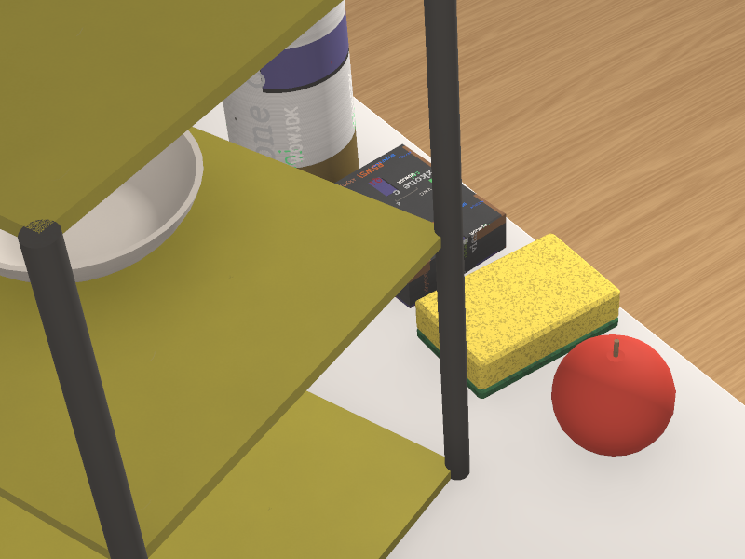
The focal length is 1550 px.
Can you estimate how far the sponge at column 525, row 312 is from point column 725, row 514? Use m. Digits only. 0.149
Can you estimate how far point column 675, row 342 is from point column 439, row 265? Use m. Digits only. 1.444
Can you estimate how far point column 591, row 256 is from point column 26, row 36? Use m. Digits only. 1.738
Can you estimate how far point column 579, row 329 is from point column 260, row 58? Use m. Digits only. 0.366
Which is farther away in this picture, point column 260, row 58 or the sponge at column 525, row 312? sponge at column 525, row 312
